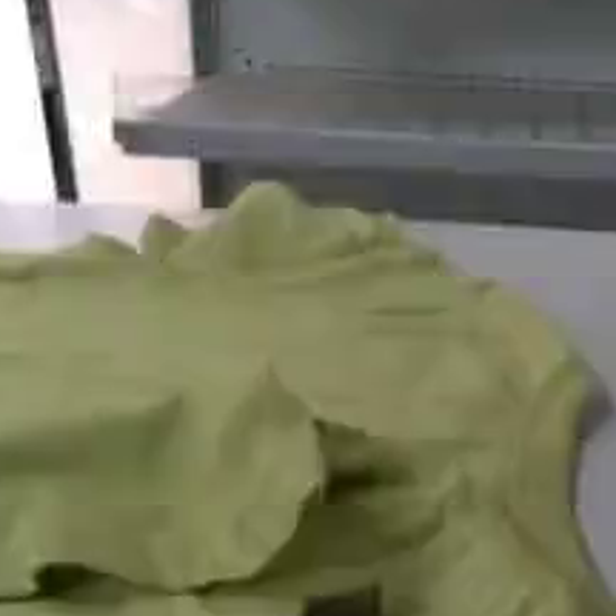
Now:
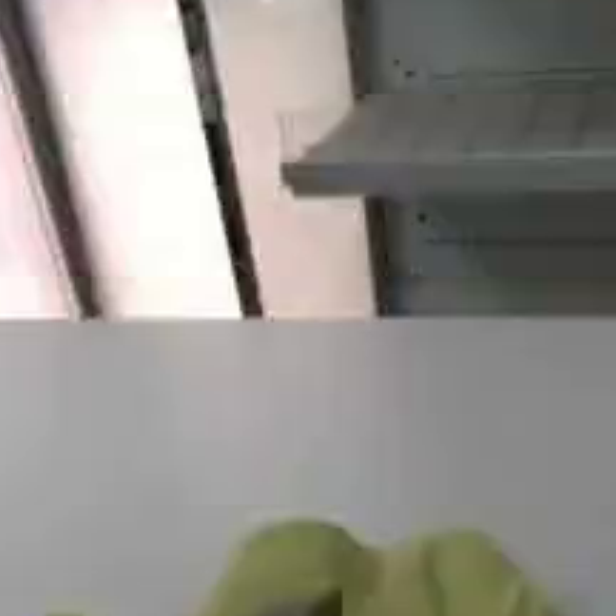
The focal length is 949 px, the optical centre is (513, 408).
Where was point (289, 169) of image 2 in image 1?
[122, 129]
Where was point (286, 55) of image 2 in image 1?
[135, 36]
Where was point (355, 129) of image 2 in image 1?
[191, 101]
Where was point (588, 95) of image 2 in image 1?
[408, 94]
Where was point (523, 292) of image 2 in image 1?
hidden
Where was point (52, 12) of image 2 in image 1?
out of view
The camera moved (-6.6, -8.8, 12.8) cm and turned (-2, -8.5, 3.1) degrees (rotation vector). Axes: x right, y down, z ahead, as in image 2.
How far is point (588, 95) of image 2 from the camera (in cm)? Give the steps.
Same point in image 1: (408, 94)
Lens distortion: small
With the camera's turn undone = (408, 94) rotated by (2, 8.5, -3.1) degrees = (531, 61)
Disparity in x = 531 - 588 = -57 px
Pixels from centre = 531 - 513 = 18 px
Depth = (focal length * move right - pixels from centre * move ahead) / disparity = (949 * (-6.6) - 18 * 12.8) / (-57) = (-6263.4 - 230.4) / (-57) = -6493.8 / (-57) = 113.9 cm
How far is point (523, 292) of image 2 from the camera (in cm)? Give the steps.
Same point in image 1: hidden, so can't triangulate
Depth ≈ 136.8 cm
